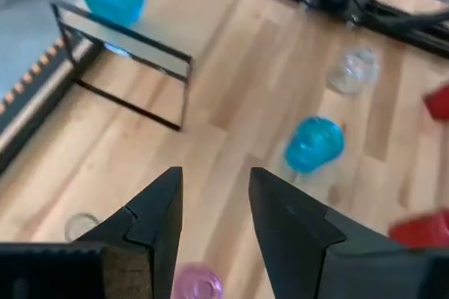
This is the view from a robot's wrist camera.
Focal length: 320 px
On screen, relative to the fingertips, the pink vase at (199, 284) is lower.
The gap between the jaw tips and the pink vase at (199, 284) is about 370 millimetres.
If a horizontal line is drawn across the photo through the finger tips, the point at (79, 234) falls below it.
